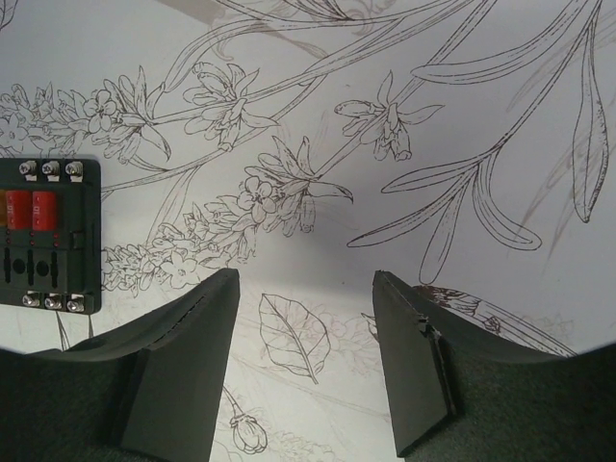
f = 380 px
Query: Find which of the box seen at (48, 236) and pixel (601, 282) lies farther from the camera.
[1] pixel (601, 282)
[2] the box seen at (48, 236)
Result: [2]
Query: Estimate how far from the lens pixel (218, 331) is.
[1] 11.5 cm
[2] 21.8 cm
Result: [1]
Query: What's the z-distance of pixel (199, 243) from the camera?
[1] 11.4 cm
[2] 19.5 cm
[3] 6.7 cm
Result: [2]
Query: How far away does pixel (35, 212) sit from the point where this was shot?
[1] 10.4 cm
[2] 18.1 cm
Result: [2]
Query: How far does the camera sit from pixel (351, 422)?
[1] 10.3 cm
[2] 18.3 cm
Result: [2]
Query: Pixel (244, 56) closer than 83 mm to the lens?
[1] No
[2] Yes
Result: [1]
